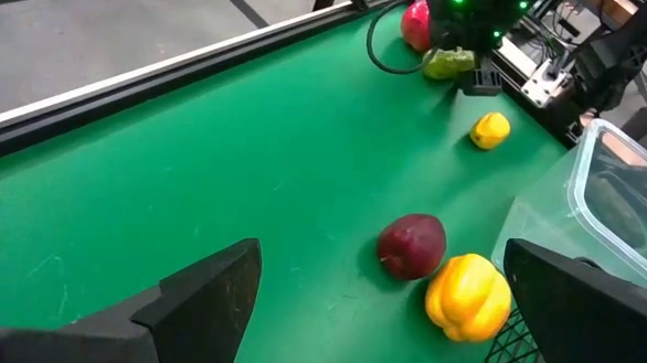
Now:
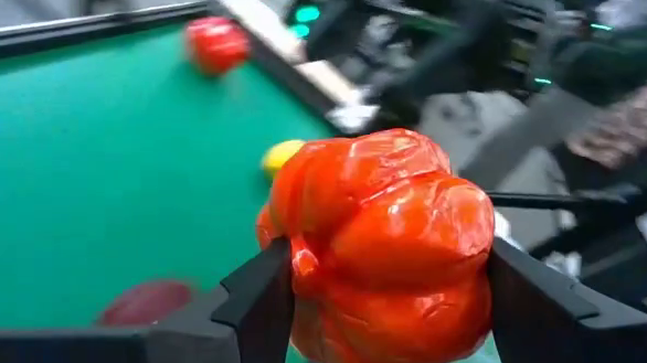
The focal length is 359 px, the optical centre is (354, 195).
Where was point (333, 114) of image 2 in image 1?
[520, 88]
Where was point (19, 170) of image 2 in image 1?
[312, 125]
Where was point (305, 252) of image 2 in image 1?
moved
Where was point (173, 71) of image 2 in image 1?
[391, 49]
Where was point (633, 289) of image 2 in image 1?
out of view
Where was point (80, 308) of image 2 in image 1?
[359, 227]
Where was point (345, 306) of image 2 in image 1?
moved
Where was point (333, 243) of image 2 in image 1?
moved
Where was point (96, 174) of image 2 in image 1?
[354, 132]
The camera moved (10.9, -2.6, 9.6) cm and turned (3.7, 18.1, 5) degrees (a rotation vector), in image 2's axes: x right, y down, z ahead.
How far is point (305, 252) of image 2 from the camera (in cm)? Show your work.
In image 1: it moved, so can't triangulate
Estimated depth ≈ 9.5 cm
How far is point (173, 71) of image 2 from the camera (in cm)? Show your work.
In image 1: (391, 49)
Lens distortion: small
With the camera's turn undone = (391, 49) rotated by (-3.7, -18.1, -5) degrees = (265, 75)
Parallax in x = 265 - 173 = 92 px
Pixels from centre = 265 - 354 = -89 px
Depth = (focal length * move right - pixels from centre * move ahead) / parallax = (359 * 10.9 - (-89) * 9.6) / 92 = (3913.1 - (-854.4)) / 92 = 4767.5 / 92 = 51.8 cm
